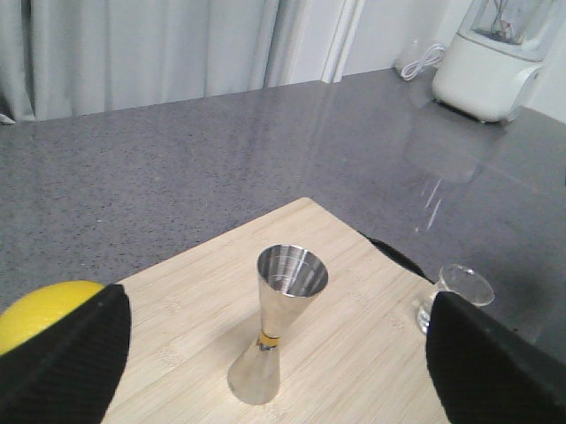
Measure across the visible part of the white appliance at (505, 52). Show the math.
Physical size ≈ 20.3 cm
Edge pixels: (459, 29), (540, 69)
Size in pixels = √((540 − 459)² + (69 − 29)²) = 90 px
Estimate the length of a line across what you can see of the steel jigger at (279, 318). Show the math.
Physical size ≈ 12.2 cm
Edge pixels: (257, 404), (298, 246)
Size in pixels = √((298 − 257)² + (404 − 246)²) = 163 px
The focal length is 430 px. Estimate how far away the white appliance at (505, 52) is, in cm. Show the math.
Distance from the camera = focal length × physical size ÷ size in pixels = 430 × 20.3 ÷ 90 = 97.0 cm
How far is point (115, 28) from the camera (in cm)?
65.3
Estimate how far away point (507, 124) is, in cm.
111.8
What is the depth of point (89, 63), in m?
0.644
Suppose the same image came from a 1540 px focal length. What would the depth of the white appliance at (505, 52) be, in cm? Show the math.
Distance from the camera = focal length × physical size ÷ size in pixels = 1540 × 20.3 ÷ 90 = 347.4 cm
